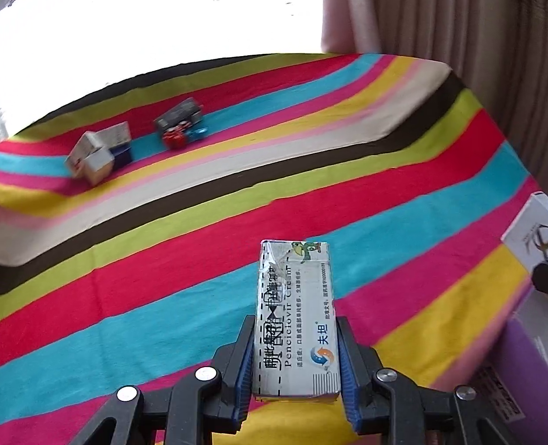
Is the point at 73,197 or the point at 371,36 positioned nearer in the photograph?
the point at 73,197

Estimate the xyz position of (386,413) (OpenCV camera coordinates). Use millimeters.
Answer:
(30, 52, 56)

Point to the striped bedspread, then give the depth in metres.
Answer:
(168, 265), 0.214 metres

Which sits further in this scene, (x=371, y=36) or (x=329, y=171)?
(x=371, y=36)

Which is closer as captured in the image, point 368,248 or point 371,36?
point 368,248

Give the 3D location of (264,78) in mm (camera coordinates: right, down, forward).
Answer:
(-25, -307, 516)

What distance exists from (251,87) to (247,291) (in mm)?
457

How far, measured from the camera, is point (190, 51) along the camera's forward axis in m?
0.47

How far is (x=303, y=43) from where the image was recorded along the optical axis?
54.8 cm

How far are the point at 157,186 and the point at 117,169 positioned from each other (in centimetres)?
13.9

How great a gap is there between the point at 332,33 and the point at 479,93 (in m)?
0.45

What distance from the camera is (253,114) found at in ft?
1.55

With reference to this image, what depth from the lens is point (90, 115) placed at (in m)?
0.40

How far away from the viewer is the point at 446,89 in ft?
1.17

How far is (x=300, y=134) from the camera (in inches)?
16.36

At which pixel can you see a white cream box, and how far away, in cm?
[293, 316], 10.2 cm

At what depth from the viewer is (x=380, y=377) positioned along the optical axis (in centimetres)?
6.7

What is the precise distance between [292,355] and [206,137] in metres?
0.42

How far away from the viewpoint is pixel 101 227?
26.7cm
